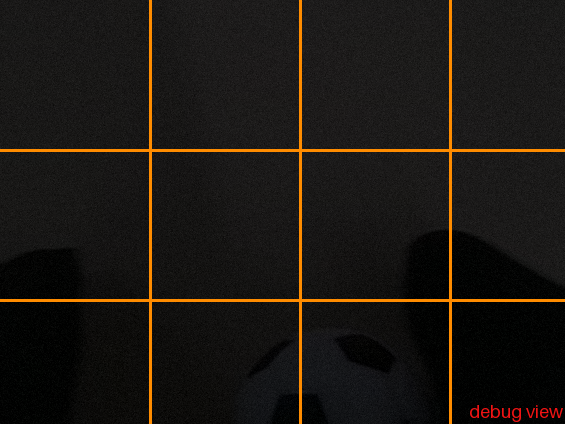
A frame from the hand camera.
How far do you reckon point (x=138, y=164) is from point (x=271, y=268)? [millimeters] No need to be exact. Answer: 26
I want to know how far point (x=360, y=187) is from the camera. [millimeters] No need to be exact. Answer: 116
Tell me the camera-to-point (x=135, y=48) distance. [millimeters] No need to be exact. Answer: 123
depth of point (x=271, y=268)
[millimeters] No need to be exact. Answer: 108
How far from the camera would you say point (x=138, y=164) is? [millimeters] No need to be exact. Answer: 113
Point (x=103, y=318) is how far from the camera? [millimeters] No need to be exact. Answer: 100
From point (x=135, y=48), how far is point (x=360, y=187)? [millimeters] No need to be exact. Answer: 44
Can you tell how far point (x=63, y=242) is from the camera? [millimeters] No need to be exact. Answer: 105
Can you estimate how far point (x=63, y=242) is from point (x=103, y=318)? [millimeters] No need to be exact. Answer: 13
